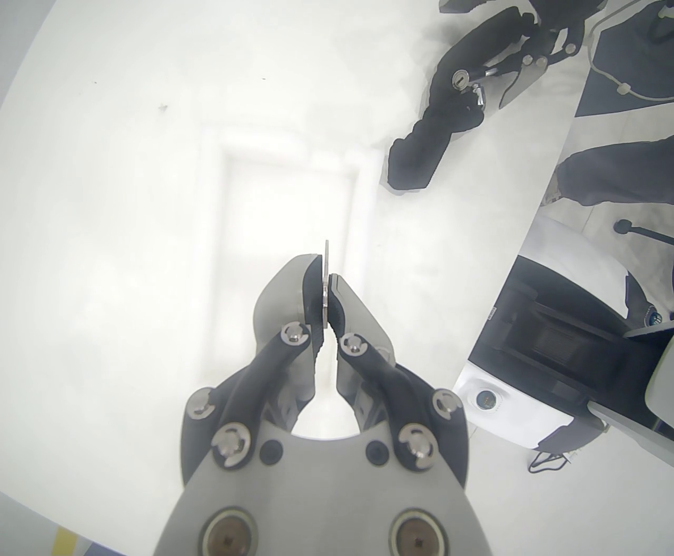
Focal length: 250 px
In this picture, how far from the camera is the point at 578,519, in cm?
114.7 centimetres
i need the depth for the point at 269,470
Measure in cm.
5.7 centimetres
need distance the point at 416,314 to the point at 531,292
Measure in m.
0.619 metres
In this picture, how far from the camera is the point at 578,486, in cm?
111.4 centimetres
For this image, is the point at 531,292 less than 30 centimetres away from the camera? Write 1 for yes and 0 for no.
0
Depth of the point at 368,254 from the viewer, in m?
0.276 metres
